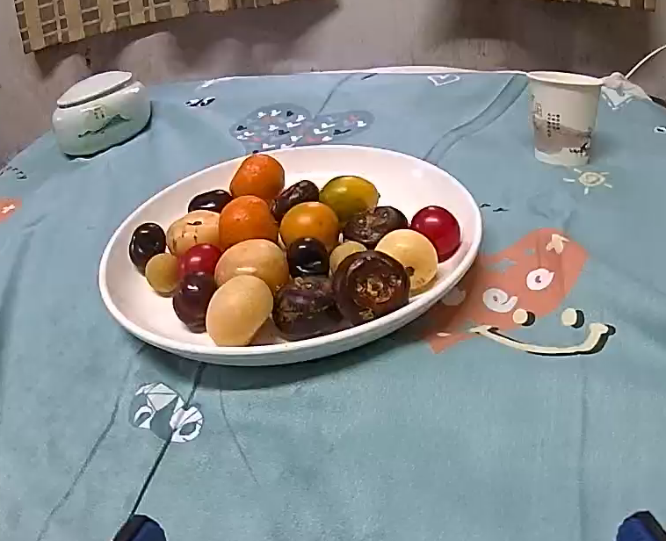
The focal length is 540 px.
how much further back is the spot at pixel (444, 132) compared to the spot at pixel (441, 349)
=> 26.8cm
how much further back is the spot at pixel (635, 329) compared to the spot at pixel (653, 404)
=> 4.2cm
how much further back is the spot at pixel (387, 190) compared to the spot at pixel (363, 330)
=> 16.2cm
Let me check the distance from the spot at pixel (444, 132) to the spot at pixel (363, 330).
=> 34.7cm
Depth to the spot at pixel (101, 438), please.
=> 26.3cm
